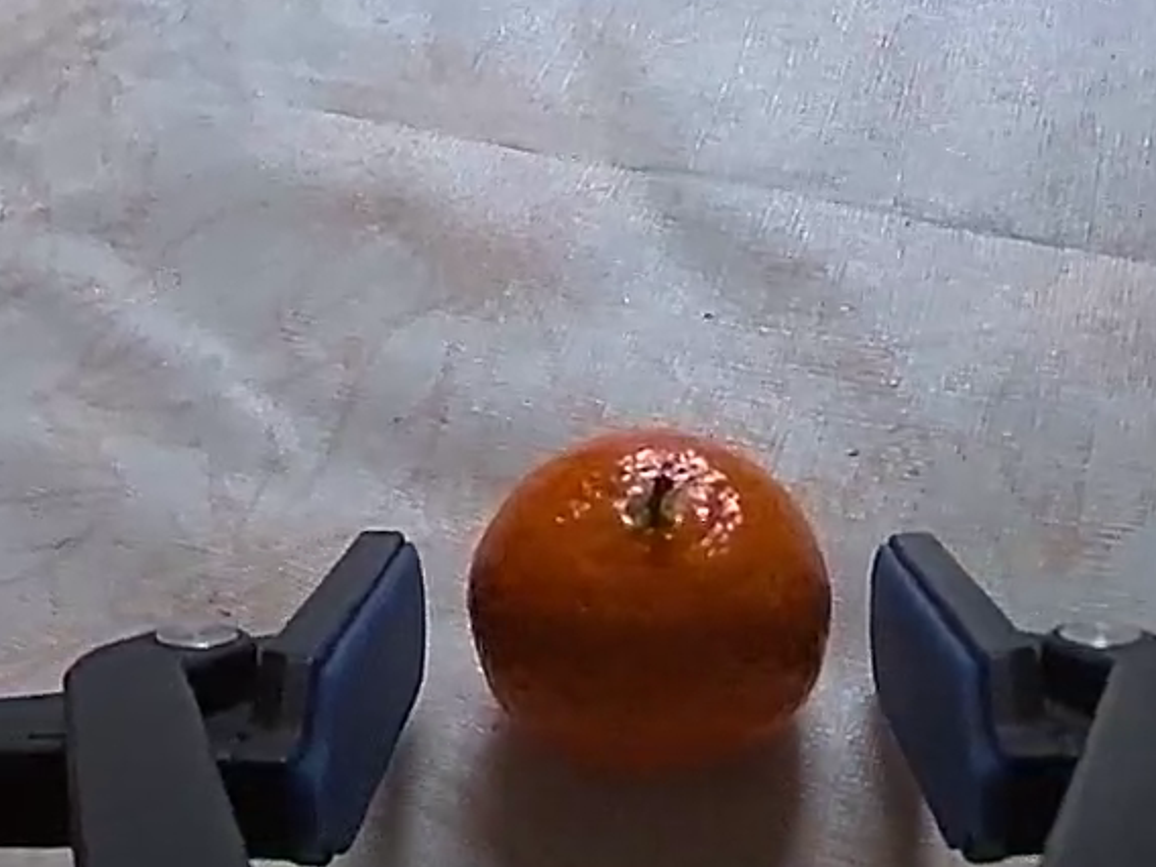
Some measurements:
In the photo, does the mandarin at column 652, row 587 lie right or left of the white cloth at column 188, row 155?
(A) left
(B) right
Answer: (B) right
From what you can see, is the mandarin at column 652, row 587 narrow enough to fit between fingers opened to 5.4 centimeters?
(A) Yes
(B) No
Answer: (A) Yes
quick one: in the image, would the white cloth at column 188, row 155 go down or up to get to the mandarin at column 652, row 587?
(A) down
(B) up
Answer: (A) down
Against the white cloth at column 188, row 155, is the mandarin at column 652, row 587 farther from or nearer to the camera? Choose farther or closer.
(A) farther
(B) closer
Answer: (B) closer
